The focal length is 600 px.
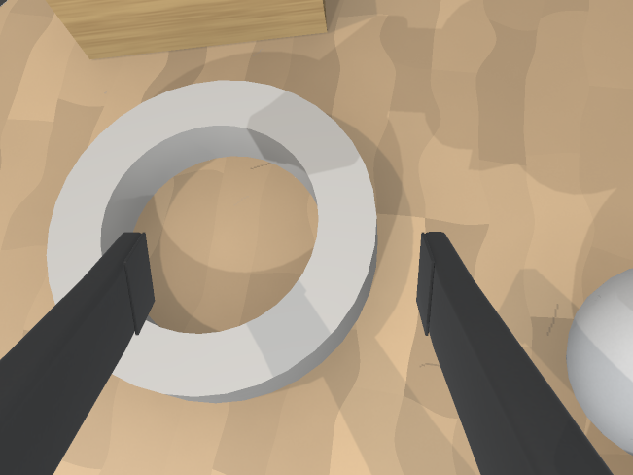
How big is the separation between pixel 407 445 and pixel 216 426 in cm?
6.4

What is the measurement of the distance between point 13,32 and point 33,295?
0.425 ft

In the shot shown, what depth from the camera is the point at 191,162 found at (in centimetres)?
23.6

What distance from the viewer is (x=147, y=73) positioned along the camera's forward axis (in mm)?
258

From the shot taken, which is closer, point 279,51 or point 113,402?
point 113,402

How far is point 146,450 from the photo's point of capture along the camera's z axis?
0.203 metres

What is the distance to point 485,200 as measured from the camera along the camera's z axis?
0.220 metres

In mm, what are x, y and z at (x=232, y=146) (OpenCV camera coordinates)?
(-32, -35, 231)

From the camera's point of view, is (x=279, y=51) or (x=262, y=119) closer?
(x=262, y=119)

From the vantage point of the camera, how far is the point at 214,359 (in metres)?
0.187

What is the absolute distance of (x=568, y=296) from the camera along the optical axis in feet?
0.673

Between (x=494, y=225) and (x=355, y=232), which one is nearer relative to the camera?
(x=355, y=232)

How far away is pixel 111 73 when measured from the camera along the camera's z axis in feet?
0.852

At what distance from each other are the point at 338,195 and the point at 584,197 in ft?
0.300

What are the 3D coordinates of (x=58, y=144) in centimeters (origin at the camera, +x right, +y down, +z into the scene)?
(-10.8, -3.9, 25.0)

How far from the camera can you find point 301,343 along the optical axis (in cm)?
18.6

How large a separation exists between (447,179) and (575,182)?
4.6 cm
